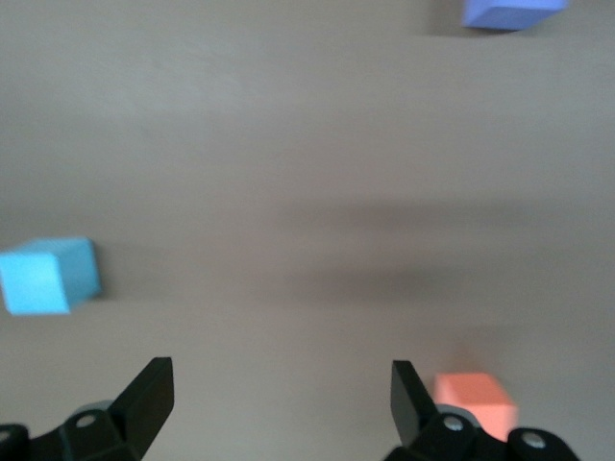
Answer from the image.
### To get the tool pointing straight at the orange block at (477, 393), which way do I go and by how much in inches?
8.1 right / 6.2 down

### Give the fingertip-relative position of the blue block at (504, 14), gripper frame. [inches]
7.4 right / 9.2 up / 7.6 forward

### After going 5 inches forward, am I still short of the orange block at (477, 393)?
Yes

